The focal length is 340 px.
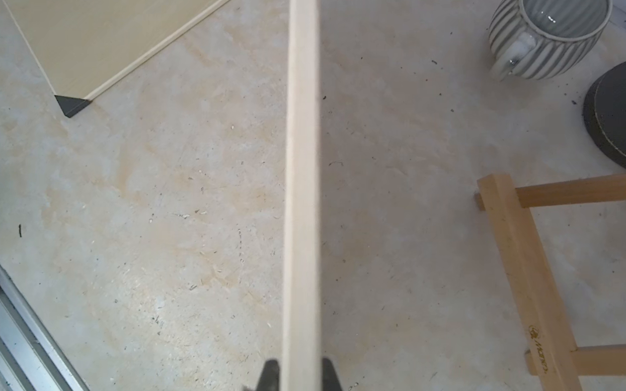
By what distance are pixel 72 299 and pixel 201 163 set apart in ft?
0.66

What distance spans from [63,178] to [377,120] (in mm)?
387

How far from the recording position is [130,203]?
0.39 metres

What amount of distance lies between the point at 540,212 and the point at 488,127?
0.329 ft

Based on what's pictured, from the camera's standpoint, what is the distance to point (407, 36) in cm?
41.3

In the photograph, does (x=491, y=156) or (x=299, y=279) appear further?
(x=491, y=156)

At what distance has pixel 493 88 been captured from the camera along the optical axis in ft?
1.30

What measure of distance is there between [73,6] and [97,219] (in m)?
0.28

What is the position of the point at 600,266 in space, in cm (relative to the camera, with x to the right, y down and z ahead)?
(29.3, 6.6, 36.2)

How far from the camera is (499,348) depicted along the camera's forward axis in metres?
0.35

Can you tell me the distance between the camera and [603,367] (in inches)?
11.19

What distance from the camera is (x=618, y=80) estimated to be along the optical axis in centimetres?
37.4

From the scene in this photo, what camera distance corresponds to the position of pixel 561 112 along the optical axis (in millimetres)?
389

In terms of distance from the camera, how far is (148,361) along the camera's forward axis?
1.198ft

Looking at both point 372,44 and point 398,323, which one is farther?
point 372,44

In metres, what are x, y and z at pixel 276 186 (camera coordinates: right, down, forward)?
(-0.044, -0.010, 0.390)

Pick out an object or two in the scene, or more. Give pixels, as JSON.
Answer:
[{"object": "striped mug", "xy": [550, 20]}]

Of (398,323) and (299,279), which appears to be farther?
(398,323)
